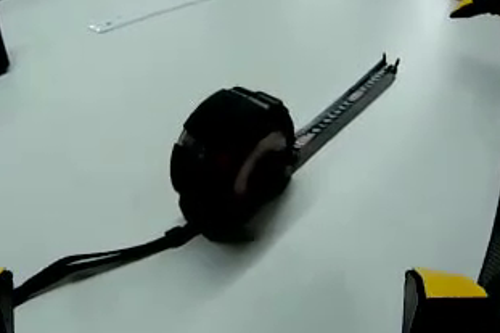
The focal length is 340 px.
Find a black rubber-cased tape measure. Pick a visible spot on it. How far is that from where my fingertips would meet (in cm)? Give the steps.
Where the fingertips would meet: at (228, 277), depth ≈ 11.6 cm
Black rubber-cased tape measure: at (233, 153), depth ≈ 18.0 cm
Forward = object depth − fingertip depth = 18.0 − 11.6 = 6.4 cm
Right of the fingertips ≈ 0.4 cm
Down from the fingertips ≈ -3.9 cm
Straight-line distance = √(forward² + right² + down²) = √(6.4² + 0.4² + (-3.9)²) = 7.5 cm
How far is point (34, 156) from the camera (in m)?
0.290
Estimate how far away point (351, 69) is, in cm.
42.6
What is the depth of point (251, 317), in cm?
17.6
